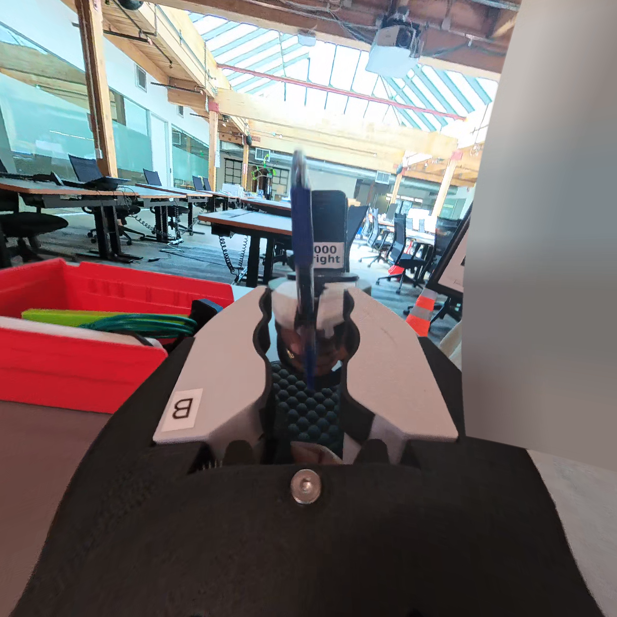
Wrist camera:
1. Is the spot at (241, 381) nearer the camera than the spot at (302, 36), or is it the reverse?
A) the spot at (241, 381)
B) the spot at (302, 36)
A) the spot at (241, 381)
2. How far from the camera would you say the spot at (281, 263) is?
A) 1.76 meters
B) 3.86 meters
B) 3.86 meters
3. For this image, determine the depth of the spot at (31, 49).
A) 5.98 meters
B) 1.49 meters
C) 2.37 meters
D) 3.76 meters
D) 3.76 meters
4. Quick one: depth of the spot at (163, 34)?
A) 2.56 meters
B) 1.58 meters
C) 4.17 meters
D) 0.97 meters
C) 4.17 meters
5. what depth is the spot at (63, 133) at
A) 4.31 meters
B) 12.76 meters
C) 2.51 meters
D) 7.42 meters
A) 4.31 meters
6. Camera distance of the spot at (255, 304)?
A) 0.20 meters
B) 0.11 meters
B) 0.11 meters
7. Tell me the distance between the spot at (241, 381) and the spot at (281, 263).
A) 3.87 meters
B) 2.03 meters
A) 3.87 meters
